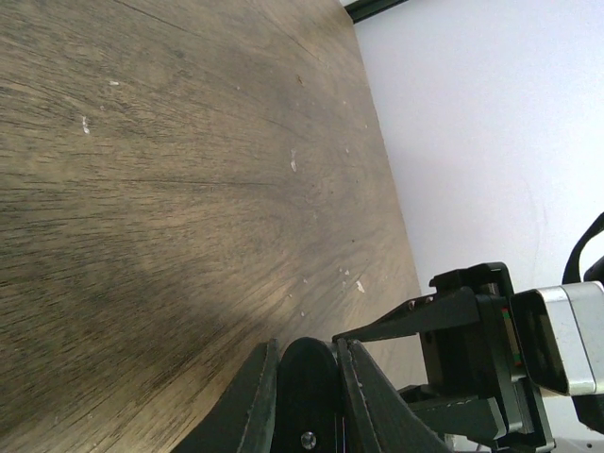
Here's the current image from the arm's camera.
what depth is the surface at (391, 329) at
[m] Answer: Close to 0.204 m.
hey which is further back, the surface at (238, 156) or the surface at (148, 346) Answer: The surface at (238, 156) is the farther one.
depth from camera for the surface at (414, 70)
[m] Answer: About 0.726 m.
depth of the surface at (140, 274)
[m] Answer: I'd say 0.123 m.
